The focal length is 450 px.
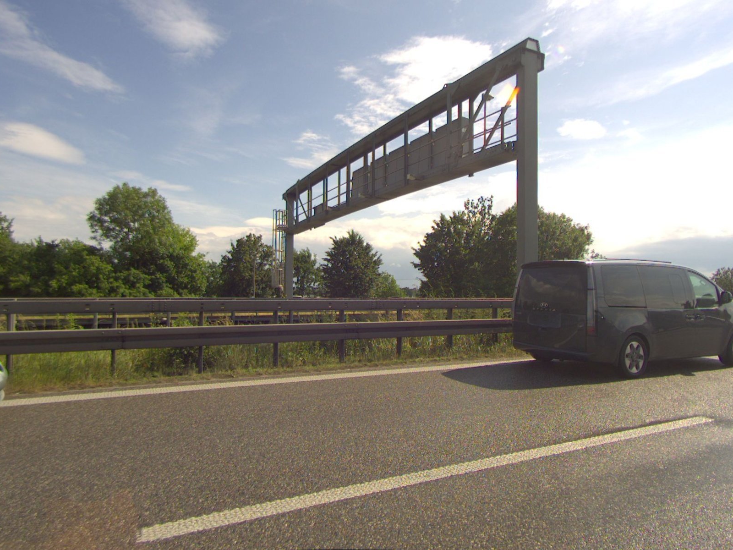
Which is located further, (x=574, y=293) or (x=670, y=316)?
(x=670, y=316)

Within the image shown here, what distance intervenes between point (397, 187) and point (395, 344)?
390 inches

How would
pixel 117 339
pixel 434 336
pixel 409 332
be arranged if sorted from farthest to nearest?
pixel 434 336, pixel 409 332, pixel 117 339

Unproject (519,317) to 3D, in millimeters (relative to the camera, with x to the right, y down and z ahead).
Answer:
(2697, 724, 8084)

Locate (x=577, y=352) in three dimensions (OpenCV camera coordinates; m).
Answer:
(3.31, 1.17, 7.26)

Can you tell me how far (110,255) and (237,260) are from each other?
11749 mm

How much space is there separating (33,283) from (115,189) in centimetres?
753

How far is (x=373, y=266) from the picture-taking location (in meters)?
46.3

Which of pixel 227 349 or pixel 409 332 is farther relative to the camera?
pixel 409 332

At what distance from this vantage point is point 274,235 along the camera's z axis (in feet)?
99.2

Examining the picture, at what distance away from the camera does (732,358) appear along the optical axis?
955cm

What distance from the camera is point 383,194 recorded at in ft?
64.1

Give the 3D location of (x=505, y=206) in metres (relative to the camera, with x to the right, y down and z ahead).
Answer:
(13.83, -6.61, 45.70)

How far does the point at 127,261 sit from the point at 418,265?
25627mm

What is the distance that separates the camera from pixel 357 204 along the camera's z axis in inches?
851

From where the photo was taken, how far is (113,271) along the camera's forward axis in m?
28.5

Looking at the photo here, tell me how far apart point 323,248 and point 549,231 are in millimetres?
21876

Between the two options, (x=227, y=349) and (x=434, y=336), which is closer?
(x=227, y=349)

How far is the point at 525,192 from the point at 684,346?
533 cm

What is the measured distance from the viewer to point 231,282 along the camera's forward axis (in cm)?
4473

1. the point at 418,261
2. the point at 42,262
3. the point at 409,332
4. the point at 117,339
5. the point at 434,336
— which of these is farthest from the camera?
the point at 418,261

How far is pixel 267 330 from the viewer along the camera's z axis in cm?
771

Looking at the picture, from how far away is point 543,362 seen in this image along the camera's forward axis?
867cm
